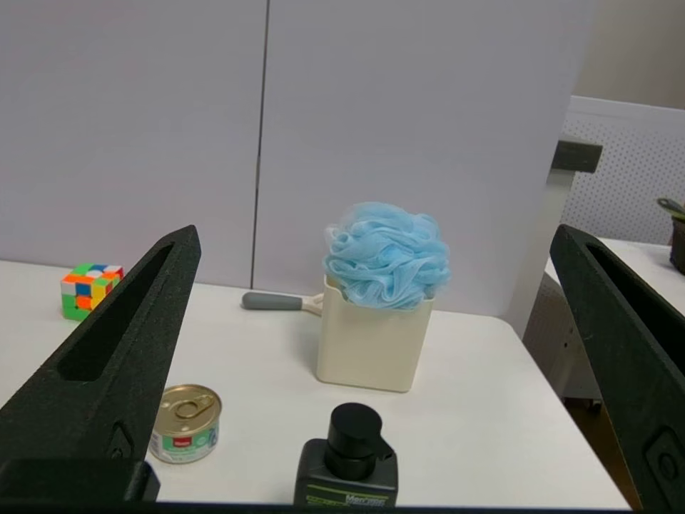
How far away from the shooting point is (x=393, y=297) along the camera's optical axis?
0.463m

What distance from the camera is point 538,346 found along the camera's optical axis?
1119 mm

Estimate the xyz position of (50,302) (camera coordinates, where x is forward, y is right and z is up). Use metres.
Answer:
(0.608, -0.391, -0.061)

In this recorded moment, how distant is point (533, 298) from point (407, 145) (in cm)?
32.5

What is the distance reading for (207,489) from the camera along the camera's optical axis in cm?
37.5

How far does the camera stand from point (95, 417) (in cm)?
6.6

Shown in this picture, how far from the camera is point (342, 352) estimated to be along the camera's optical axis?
0.507 metres

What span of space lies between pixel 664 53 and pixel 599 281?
289.7 cm

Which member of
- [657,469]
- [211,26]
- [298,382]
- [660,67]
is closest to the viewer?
[657,469]

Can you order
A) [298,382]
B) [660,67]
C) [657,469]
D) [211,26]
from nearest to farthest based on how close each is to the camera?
[657,469] → [298,382] → [211,26] → [660,67]

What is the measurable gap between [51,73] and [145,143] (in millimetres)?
144

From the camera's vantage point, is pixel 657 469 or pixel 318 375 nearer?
pixel 657 469

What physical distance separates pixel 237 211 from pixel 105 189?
193 mm

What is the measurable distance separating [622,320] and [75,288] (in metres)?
0.603

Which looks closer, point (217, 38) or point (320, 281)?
point (217, 38)

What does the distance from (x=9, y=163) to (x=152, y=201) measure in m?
0.205

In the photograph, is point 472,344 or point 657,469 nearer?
point 657,469

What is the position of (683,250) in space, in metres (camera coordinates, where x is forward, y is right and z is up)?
(1.081, 0.793, 0.014)

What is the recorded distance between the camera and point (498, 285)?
2.386 feet

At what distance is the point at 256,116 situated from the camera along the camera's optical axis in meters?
0.620

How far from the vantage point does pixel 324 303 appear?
19.64 inches

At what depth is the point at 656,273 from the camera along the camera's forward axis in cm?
106.5

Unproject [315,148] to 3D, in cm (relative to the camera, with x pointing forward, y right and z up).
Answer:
(63.8, -3.7, 14.8)
